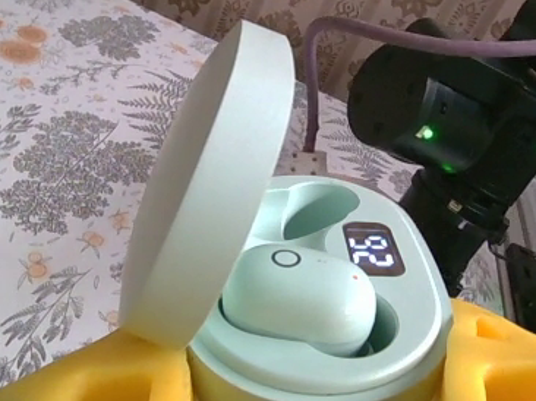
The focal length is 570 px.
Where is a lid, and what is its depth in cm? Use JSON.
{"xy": [216, 164], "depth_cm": 7.0}
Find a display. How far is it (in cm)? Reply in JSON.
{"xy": [372, 246], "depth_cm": 9.6}
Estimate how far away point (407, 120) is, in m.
0.276
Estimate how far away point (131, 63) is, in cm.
62.4
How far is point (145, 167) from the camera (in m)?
0.500
